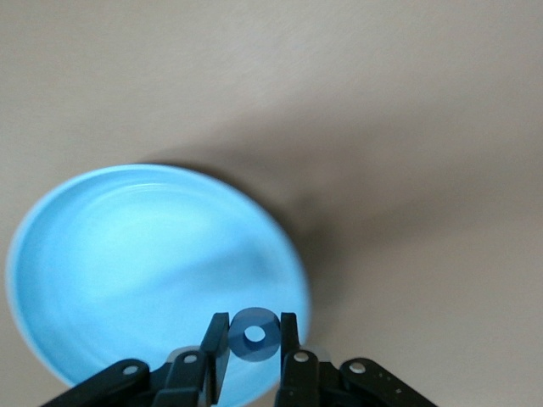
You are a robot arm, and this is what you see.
**Question:** How far apart, point to point, are the point at column 483, row 49 and the blue plate seen at column 127, row 271, in mm? Number only.
**Answer:** 267

**Question:** Tell me whether the point at column 97, row 389 is closer to the camera than the blue plate seen at column 127, row 271.
**Answer:** Yep.

**Question:** Next: depth of the point at column 23, row 342 minus depth of the point at column 417, row 136. [mm] Number only.
**Answer:** 51

**Question:** What's the straight distance from the point at column 23, row 342 over to the point at column 40, row 102, in mm? Number only.
**Answer:** 188

**Question:** depth from camera for the point at column 213, row 51
[mm] Number only.
**Answer:** 193

**Question:** Depth of the point at column 40, row 102 from the viewer, in mm? Number only.
**Answer:** 203

